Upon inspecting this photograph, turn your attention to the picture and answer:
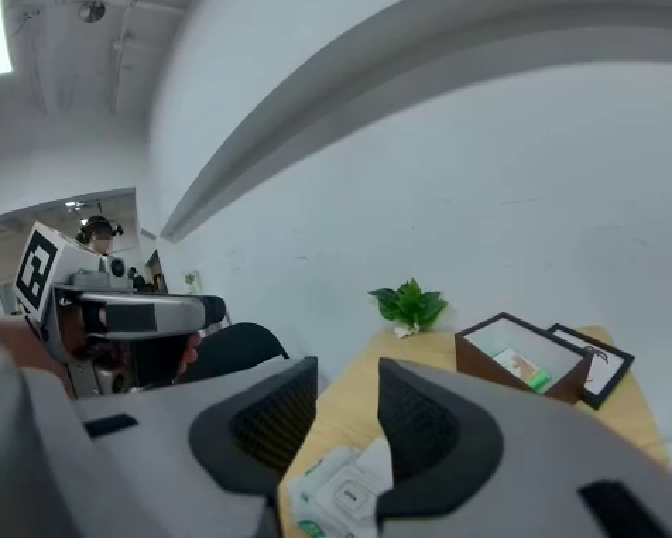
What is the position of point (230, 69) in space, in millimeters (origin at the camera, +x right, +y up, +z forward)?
(-420, 760, 586)

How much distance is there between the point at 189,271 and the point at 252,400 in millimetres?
2286

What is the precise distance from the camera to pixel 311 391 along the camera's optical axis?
0.350 ft

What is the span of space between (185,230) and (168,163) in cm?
70.1

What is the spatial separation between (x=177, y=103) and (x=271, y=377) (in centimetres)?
187.8

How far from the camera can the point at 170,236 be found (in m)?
2.326

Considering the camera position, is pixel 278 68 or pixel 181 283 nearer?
pixel 278 68

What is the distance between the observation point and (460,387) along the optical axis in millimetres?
69

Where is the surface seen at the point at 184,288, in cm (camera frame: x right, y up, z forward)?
(-155.6, -21.9, 195.1)

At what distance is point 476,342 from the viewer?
1.196 ft

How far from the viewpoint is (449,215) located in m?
0.460

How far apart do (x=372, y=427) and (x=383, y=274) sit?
404mm

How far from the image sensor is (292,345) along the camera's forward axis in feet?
3.550

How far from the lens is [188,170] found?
1.020 m

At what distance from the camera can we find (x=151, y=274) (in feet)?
12.369

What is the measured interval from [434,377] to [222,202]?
137.6cm

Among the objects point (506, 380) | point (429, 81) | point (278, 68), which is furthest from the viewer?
point (278, 68)

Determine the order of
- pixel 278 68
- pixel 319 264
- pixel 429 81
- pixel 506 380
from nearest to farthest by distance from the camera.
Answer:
pixel 506 380, pixel 429 81, pixel 278 68, pixel 319 264

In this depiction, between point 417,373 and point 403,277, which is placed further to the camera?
point 403,277

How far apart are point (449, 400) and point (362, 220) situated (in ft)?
1.930

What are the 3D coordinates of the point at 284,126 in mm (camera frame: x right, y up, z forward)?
(-198, 530, 692)

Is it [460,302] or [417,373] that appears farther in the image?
[460,302]

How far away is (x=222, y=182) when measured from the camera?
110.6 centimetres
